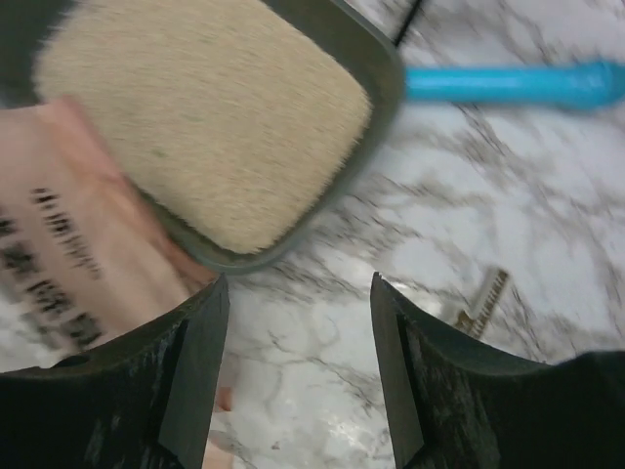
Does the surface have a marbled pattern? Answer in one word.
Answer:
Yes
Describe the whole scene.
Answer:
Two black gripper fingers reach in from the bottom of the photo over a white and grey marbled surface. At the upper left is a dark grey-green tray or pan with a beige, speckled inside, and a pinkish-tan item with dark printing lies at the left. A bright blue rod-like object is at the upper right, and a small metallic piece lies on the surface at the lower right.
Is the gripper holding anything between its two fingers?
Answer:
No, there is nothing held between the gripper's fingers.
Identify whichever of the surface at <575, 173> and the surface at <150, 220> lies farther from the camera.
Answer:
surface at <575, 173>
